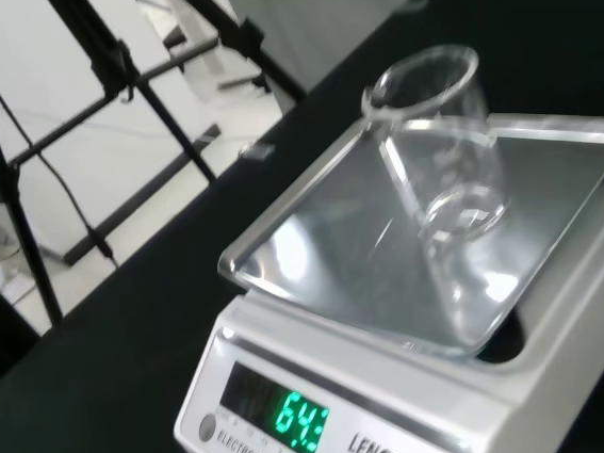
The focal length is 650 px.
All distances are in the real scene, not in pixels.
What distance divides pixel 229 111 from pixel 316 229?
279.4 cm

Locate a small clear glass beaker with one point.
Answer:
(443,167)

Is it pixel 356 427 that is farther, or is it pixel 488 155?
pixel 488 155

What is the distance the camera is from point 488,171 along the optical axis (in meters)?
0.354

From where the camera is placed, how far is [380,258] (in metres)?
0.341

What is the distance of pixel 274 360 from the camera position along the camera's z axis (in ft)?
1.124

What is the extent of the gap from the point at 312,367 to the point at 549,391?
110 millimetres

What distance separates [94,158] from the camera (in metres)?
2.510

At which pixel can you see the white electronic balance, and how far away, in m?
(317,407), 0.313 m

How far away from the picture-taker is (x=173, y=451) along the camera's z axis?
397 mm

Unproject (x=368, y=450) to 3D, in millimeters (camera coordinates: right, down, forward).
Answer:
(29, 98, 286)

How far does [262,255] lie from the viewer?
386 millimetres

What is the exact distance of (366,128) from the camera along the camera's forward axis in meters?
0.446

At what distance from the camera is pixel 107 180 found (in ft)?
8.404

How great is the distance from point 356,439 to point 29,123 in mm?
2138

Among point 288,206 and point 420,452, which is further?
point 288,206

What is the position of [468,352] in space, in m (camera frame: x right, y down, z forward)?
(0.068, 0.052, 0.268)

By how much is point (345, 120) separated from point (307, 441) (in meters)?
0.386

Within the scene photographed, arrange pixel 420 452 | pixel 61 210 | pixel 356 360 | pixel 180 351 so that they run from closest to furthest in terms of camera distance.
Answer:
1. pixel 420 452
2. pixel 356 360
3. pixel 180 351
4. pixel 61 210
